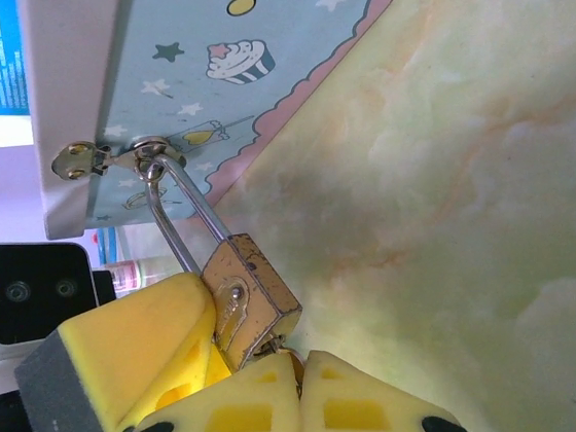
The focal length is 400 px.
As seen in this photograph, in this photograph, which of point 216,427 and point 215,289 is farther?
point 215,289

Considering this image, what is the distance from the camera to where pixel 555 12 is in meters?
0.07

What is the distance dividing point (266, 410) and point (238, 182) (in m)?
0.12

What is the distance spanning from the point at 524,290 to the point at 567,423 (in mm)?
24

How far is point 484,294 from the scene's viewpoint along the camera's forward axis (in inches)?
3.18

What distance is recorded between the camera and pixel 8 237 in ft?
2.14

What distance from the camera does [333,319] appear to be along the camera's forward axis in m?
0.13

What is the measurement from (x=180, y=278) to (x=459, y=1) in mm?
90

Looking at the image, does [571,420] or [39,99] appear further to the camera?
[39,99]

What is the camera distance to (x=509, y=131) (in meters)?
0.07

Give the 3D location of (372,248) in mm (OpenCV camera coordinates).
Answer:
(23, 9, 107)

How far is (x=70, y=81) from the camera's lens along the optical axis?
88 millimetres

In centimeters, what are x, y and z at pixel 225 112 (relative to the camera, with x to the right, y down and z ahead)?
(-1.9, -3.1, 12.1)

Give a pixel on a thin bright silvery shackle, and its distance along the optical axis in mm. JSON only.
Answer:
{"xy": [198, 200], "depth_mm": 114}

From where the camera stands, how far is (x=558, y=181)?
67 mm

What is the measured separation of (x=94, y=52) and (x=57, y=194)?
71 mm

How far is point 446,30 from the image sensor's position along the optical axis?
0.08 m

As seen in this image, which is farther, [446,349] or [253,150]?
[253,150]
